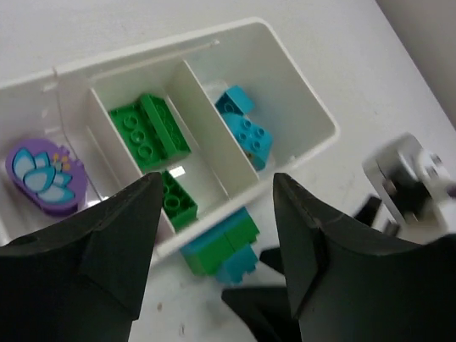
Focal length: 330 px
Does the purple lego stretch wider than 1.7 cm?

Yes.

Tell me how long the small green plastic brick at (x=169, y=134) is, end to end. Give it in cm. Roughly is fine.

7 cm.

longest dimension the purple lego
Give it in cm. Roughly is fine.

Probably 6 cm.

